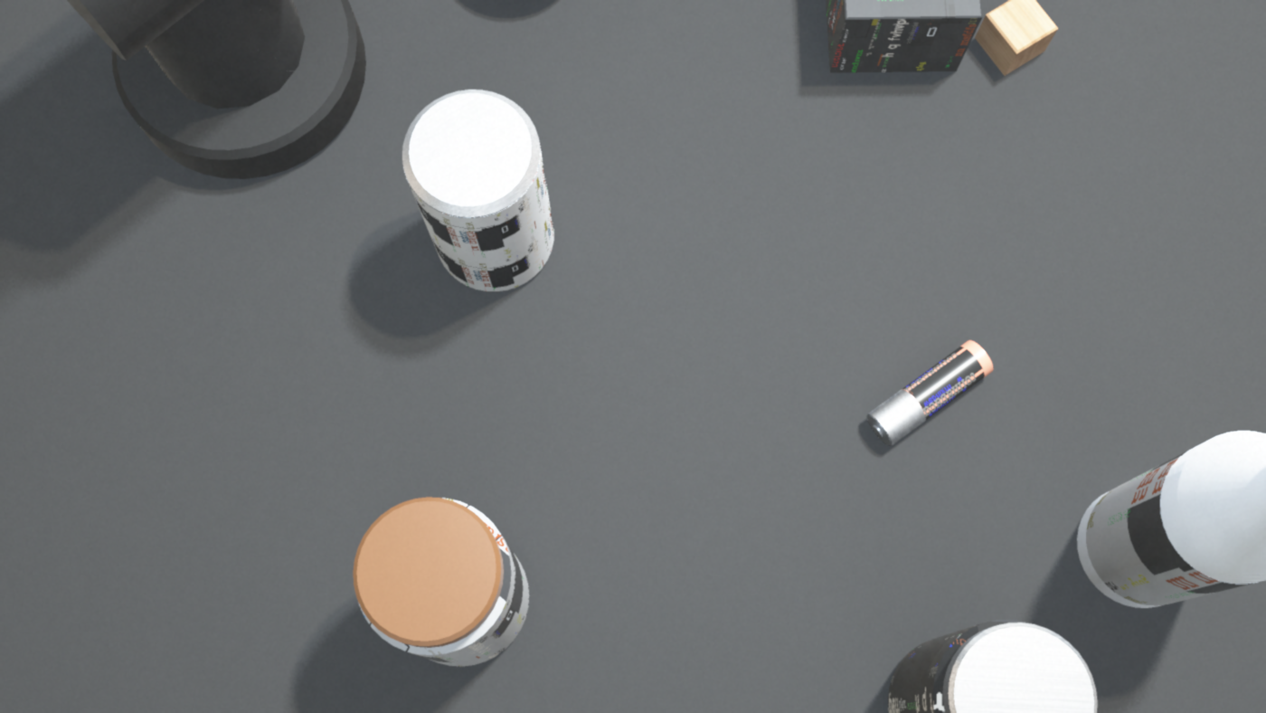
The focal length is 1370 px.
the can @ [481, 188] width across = 6.2 centimetres
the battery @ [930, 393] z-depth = 72.5 centimetres
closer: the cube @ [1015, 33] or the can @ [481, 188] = the can
